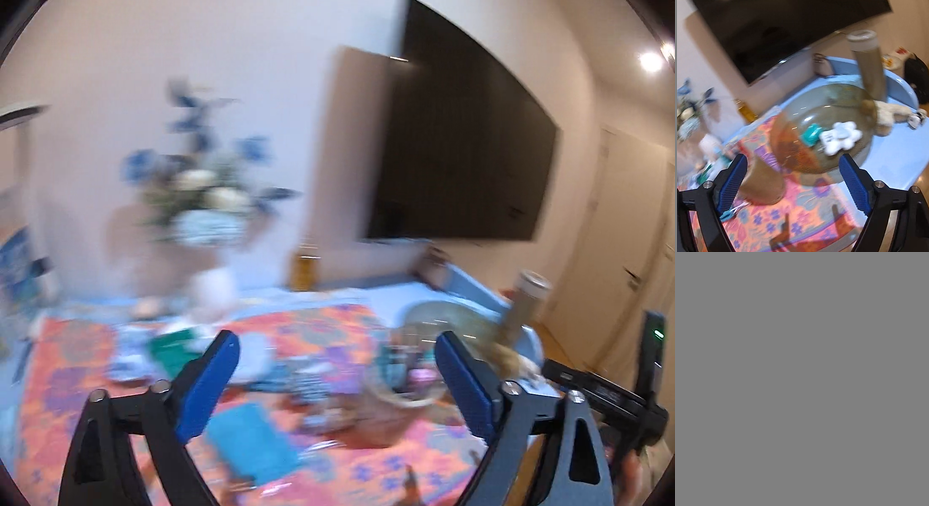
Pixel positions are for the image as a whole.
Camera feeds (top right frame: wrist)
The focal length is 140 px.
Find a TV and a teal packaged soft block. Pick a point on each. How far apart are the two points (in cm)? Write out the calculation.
TV: at (781, 7), depth ≈ 38.2 cm
Teal packaged soft block: at (811, 135), depth ≈ 35.8 cm
Gap in the image plane ≈ 44.4 cm
Depth gap = 38.2 − 35.8 = 2.4 cm
Straight-line distance = √(gap in the image plane² + depth gap²) = √(44.4² + 2.4²) = 44.5 cm
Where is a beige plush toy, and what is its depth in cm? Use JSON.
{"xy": [888, 114], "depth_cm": 26.1}
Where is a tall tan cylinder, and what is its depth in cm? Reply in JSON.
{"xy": [870, 66], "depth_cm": 26.7}
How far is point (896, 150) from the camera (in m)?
0.238
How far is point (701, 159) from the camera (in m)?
0.547
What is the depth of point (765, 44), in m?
0.429
